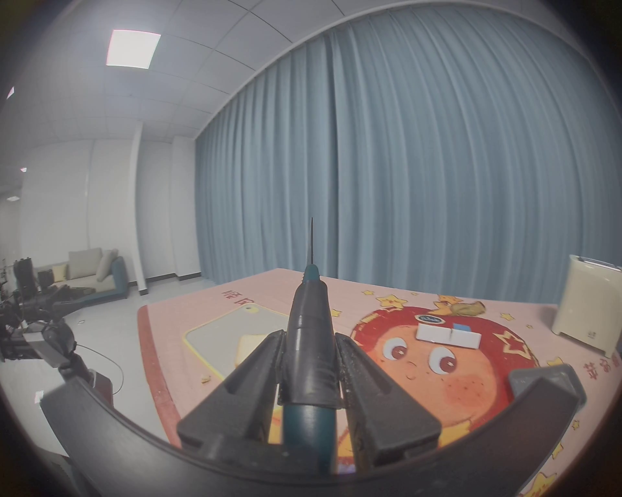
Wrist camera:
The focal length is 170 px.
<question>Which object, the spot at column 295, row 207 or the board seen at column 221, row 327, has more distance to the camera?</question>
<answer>spot at column 295, row 207</answer>
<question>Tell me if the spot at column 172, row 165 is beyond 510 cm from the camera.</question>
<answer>No</answer>
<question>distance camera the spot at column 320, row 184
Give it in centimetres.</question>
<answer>115.2</answer>
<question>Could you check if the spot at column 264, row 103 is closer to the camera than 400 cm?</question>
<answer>Yes</answer>
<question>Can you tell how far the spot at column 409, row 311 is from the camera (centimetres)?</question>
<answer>34.8</answer>
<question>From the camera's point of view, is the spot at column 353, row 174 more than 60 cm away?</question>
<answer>Yes</answer>
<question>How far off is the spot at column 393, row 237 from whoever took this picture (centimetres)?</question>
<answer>95.6</answer>
